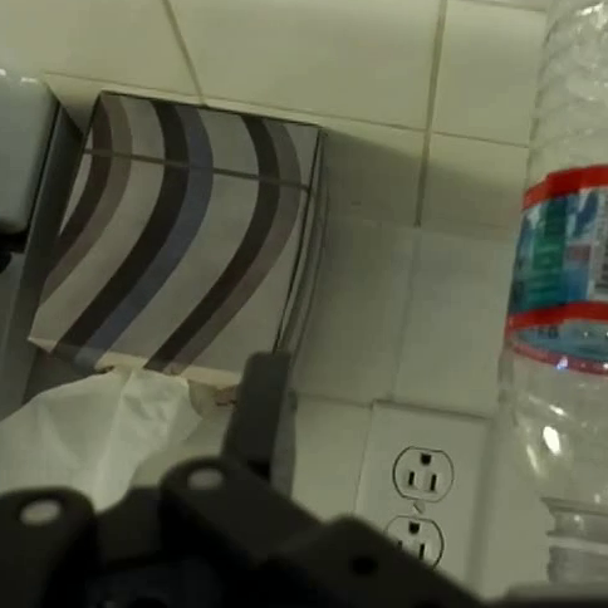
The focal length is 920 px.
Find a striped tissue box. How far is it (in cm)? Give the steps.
Pixel: (192, 229)
Endpoints: (161, 370), (206, 109)
Span in pixels = sqrt((206 - 161)^2 + (370 - 109)^2) = 265 px
Physical span ≈ 13.1 cm
Distance = focal length * physical span / span in pixels = 920 * 13.1 / 265 = 45.5 cm
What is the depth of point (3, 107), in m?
0.49
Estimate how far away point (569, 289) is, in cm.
22.3
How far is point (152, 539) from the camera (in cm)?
11.1
